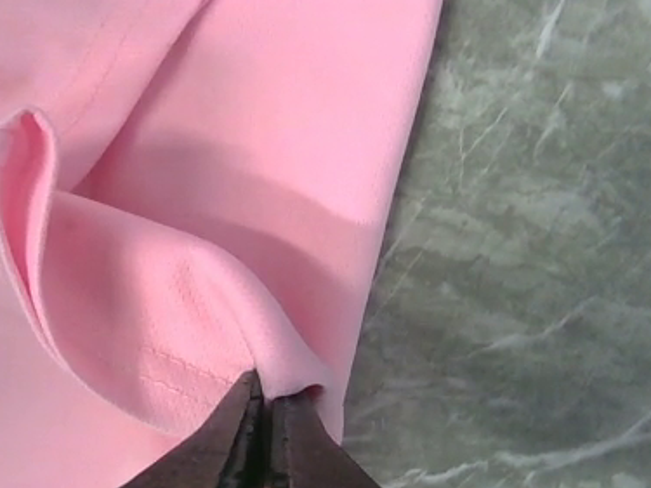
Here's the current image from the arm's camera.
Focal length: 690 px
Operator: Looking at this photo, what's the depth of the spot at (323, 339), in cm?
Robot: ~17.5 centimetres.
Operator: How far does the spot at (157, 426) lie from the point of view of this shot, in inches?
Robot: ~6.4 inches.
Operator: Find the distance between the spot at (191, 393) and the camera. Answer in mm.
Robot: ~158 millimetres.
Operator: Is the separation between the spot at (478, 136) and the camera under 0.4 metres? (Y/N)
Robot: Y.
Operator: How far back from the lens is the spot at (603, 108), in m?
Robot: ~0.163 metres.
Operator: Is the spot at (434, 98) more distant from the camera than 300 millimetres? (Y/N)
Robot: N.
